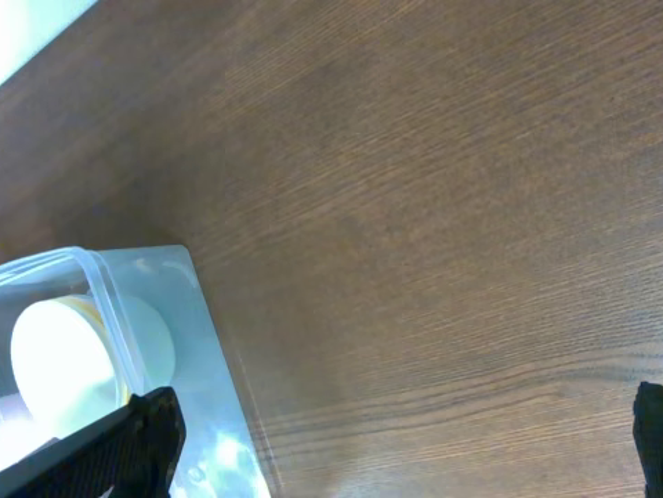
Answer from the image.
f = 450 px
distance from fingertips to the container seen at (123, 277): 294 millimeters
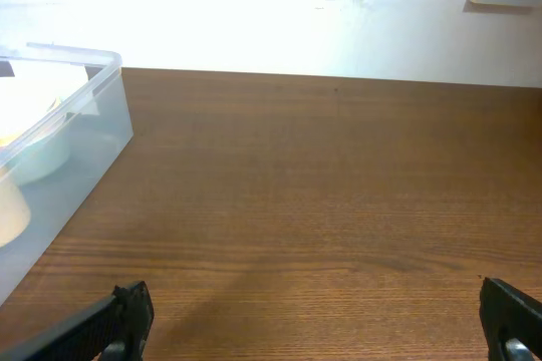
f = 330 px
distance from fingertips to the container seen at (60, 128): 281 millimeters
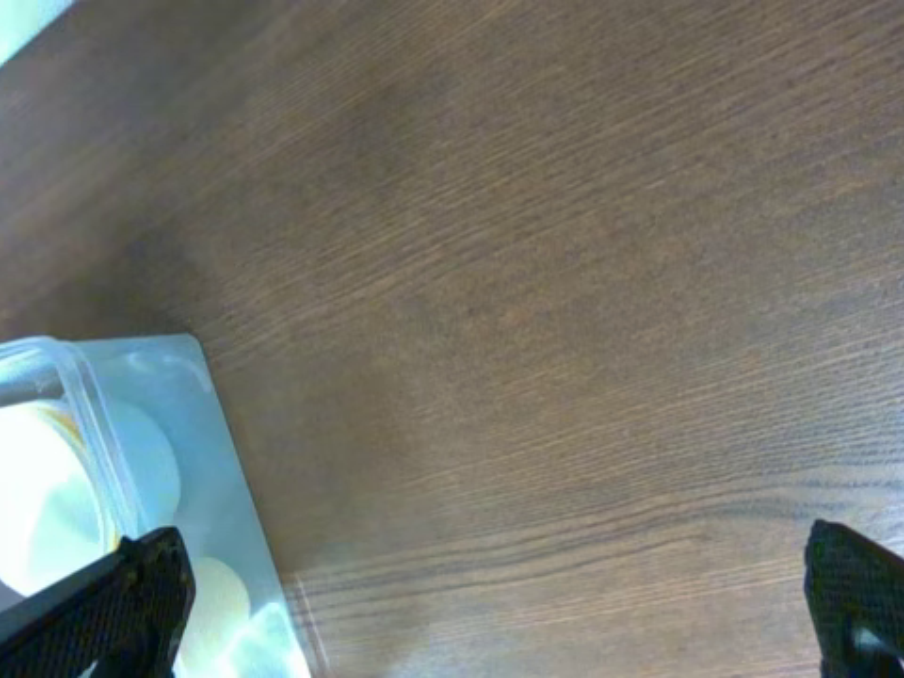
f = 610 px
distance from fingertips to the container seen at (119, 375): 299 millimeters
